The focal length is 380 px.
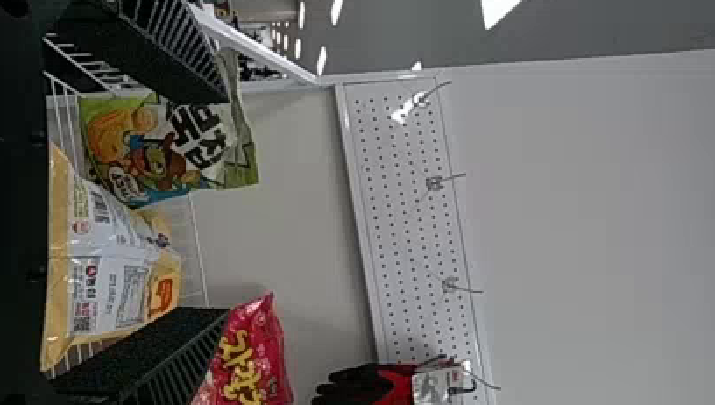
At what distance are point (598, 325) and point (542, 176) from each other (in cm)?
30.0

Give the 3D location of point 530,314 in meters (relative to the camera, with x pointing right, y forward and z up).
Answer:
(0.313, 0.679, -0.204)

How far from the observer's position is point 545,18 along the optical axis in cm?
209.7

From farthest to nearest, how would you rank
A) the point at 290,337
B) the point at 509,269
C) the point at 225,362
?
the point at 509,269 → the point at 290,337 → the point at 225,362

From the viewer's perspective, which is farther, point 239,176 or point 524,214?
point 524,214

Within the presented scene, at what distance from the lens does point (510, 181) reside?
0.687 m

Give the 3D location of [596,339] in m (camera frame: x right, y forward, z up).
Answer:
(0.448, 0.695, -0.256)

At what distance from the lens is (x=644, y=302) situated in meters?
0.713

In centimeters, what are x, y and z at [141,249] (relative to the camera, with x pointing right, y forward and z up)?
(-22.4, 39.8, -4.9)

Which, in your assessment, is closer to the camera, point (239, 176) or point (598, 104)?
point (239, 176)

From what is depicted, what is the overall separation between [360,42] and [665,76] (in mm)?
1779

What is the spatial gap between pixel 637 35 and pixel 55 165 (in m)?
2.308

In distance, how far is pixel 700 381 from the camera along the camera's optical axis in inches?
28.33

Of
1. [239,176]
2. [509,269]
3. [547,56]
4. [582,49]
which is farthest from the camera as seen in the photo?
[547,56]

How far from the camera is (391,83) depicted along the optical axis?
0.649 m

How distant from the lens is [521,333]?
2.211ft

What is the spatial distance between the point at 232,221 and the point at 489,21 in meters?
2.435

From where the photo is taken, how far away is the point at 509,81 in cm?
69.9

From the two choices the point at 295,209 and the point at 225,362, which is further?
the point at 295,209

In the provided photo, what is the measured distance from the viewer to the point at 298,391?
611mm

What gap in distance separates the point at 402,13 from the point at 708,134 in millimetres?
1946

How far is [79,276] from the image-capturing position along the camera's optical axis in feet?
1.083

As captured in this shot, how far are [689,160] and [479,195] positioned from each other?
0.465 meters
